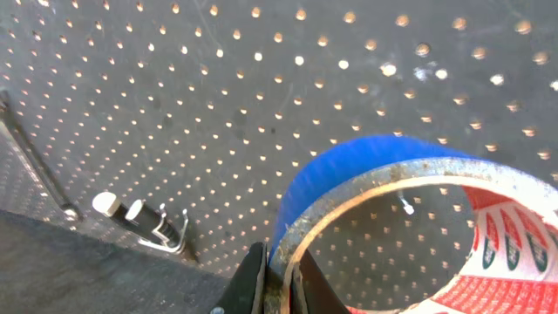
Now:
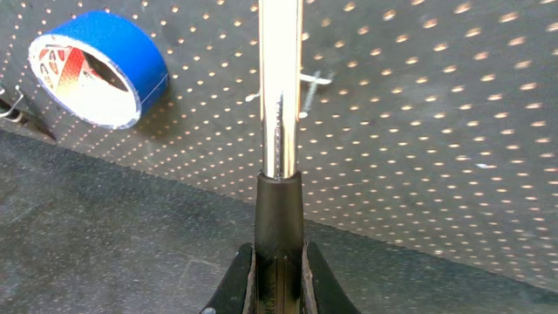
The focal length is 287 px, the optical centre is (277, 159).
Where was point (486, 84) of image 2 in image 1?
out of view
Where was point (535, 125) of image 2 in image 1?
out of view
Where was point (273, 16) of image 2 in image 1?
moved
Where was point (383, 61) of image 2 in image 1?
out of view
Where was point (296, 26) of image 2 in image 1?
moved
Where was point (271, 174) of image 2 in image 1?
moved
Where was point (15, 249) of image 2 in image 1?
out of view
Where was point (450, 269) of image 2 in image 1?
out of view
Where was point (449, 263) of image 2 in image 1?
out of view
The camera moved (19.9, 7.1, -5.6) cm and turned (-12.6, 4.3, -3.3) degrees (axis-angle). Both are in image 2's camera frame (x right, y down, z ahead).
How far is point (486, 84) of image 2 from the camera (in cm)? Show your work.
Same point in image 1: out of view, so can't triangulate
Depth ≈ 19.2 cm
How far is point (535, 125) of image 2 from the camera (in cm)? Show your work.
Same point in image 1: out of view, so can't triangulate
Depth ≈ 20.4 cm
